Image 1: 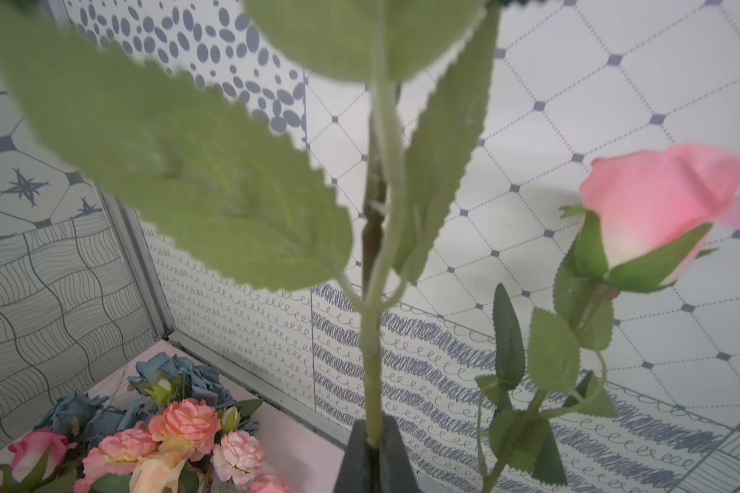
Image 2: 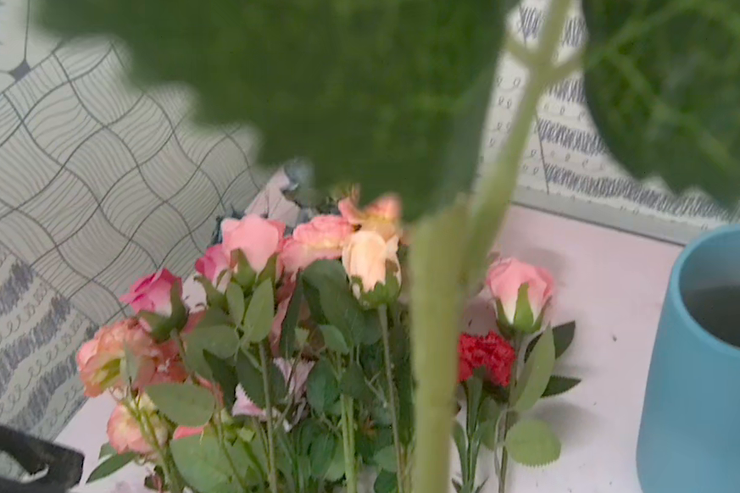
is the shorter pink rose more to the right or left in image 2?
right
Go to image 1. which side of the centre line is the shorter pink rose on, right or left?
left
